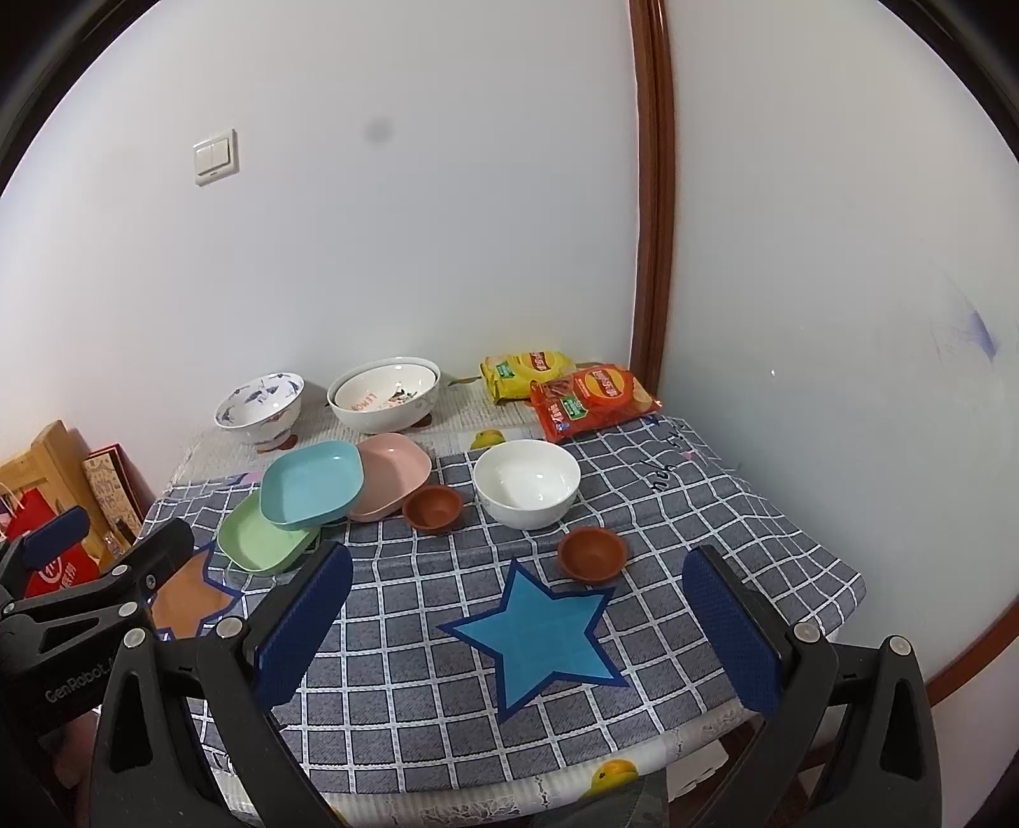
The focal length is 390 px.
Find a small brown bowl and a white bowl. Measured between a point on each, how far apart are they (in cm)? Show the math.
Small brown bowl: pixel (592, 553), depth ~ 39.8 cm
White bowl: pixel (525, 481), depth ~ 48.9 cm
Offset in the image plane ~ 9.6 cm
Depth offset = 48.9 - 39.8 = 9.1 cm
Total distance = sqrt(offset in the image plane**2 + depth offset**2) = sqrt(9.6**2 + 9.1**2) = 13.2 cm
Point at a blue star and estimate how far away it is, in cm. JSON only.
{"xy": [539, 639], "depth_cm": 33.1}
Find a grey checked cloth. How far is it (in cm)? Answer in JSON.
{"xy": [390, 708], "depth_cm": 27.0}
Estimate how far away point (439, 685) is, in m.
0.294
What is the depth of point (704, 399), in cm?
70.0
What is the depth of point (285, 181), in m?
0.475
